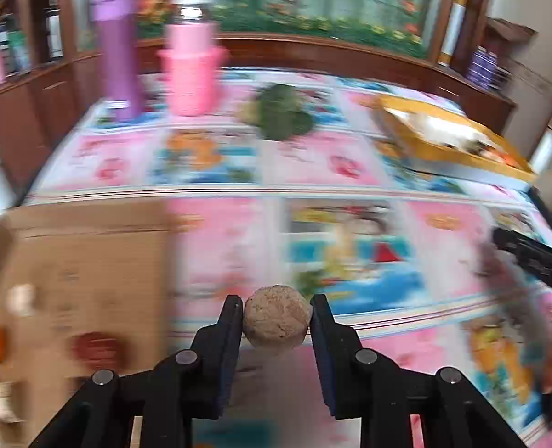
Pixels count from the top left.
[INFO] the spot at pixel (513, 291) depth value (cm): 22.5
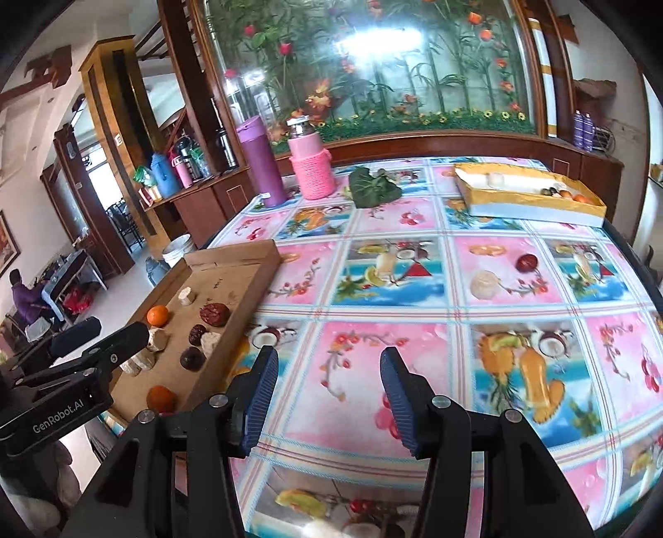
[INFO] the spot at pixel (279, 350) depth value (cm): 24.5
